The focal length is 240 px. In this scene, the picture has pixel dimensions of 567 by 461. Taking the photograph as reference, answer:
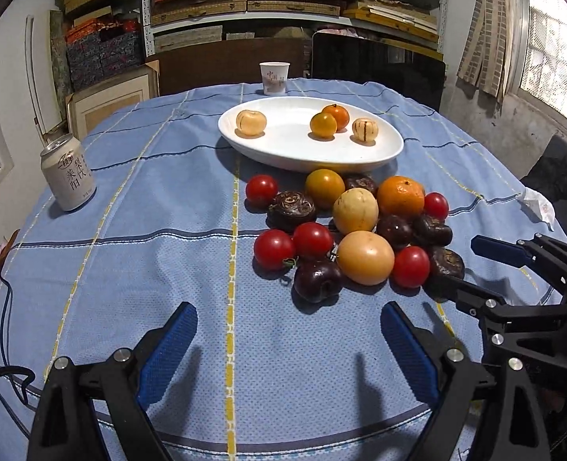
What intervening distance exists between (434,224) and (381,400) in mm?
153

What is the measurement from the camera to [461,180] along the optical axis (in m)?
0.287

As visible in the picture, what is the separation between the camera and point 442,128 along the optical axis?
43.2 centimetres

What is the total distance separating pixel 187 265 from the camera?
0.597ft

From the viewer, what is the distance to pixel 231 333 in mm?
142

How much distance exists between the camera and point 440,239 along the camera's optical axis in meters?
0.181

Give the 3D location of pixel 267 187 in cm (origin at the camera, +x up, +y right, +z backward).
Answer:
(3.9, -1.4, -21.9)

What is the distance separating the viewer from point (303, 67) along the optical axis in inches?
46.67

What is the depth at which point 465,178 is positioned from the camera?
28.7cm

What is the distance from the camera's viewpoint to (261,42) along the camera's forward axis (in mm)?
1056

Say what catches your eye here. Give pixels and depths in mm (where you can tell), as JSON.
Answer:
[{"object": "dark plum", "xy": [318, 281], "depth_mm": 150}, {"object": "drink can", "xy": [68, 176]}, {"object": "paper cup", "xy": [275, 77], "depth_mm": 497}, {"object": "white plate", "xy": [292, 153]}]

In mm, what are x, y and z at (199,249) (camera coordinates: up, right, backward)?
(-16, -69, -193)

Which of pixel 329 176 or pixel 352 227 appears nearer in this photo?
pixel 352 227

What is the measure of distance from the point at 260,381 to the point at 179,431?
5.9 centimetres

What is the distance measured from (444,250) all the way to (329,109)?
26.7 cm

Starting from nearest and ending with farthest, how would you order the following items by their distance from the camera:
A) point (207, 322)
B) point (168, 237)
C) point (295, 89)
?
point (207, 322) → point (168, 237) → point (295, 89)

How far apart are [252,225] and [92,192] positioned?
23.5cm

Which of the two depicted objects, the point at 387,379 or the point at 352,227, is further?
the point at 352,227
